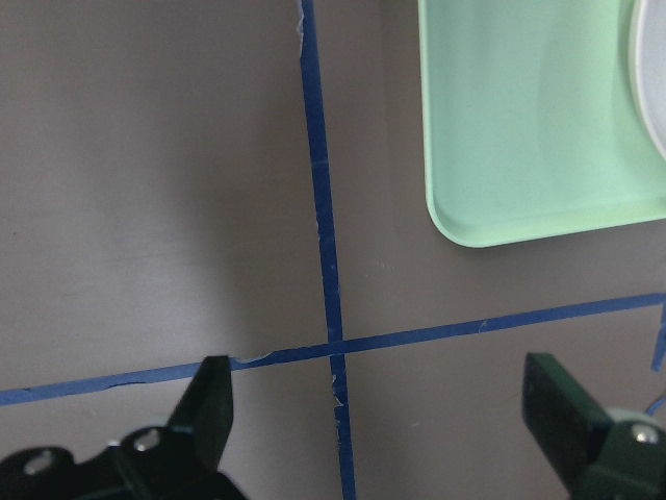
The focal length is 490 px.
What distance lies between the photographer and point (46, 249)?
10.40 inches

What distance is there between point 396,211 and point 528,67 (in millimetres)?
107

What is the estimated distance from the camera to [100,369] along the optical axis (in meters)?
0.294

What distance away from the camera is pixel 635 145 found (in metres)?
0.295

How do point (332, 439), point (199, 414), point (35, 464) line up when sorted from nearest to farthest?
point (35, 464) < point (199, 414) < point (332, 439)

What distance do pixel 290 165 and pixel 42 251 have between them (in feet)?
0.470

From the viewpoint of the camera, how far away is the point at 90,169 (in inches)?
9.97

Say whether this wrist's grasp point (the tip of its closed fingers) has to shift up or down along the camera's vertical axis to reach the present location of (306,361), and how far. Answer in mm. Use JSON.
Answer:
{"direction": "down", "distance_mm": 35}

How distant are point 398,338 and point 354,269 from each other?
5.9 cm

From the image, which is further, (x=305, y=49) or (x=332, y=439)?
(x=332, y=439)

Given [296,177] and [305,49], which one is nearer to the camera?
[305,49]

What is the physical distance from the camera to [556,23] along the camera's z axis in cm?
26.3

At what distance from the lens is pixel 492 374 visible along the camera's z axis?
34.1 cm

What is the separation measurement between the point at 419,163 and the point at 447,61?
0.182 ft

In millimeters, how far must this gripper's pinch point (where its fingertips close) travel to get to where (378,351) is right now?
164

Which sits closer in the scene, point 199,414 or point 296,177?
point 199,414

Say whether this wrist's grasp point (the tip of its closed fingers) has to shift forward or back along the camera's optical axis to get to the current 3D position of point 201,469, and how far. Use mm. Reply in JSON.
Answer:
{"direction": "back", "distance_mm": 73}

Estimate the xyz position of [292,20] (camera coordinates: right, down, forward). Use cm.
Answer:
(-2.4, -11.4, 24.3)

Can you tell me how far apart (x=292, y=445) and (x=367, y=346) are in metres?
0.090

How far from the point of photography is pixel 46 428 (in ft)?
0.994

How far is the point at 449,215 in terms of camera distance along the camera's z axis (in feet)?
0.959

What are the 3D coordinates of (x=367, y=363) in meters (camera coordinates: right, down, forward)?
(0.017, 0.076, 0.322)

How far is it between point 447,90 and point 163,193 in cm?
16.4

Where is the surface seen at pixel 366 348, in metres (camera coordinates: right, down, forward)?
(0.016, 0.065, 0.317)

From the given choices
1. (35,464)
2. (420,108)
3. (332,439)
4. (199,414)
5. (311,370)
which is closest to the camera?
(35,464)

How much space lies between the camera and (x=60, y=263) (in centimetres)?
26.8

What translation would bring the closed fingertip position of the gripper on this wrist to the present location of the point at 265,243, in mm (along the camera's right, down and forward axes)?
(-55, -42, 123)
